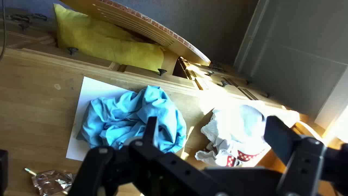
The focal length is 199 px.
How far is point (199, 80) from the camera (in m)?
0.73
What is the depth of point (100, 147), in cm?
10.7
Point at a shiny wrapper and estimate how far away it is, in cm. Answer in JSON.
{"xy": [51, 181], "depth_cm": 64.2}
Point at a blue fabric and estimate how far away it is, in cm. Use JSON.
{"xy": [130, 117], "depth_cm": 53.6}
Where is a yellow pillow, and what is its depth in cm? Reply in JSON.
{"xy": [105, 40], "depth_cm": 76.8}
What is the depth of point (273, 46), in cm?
101.0
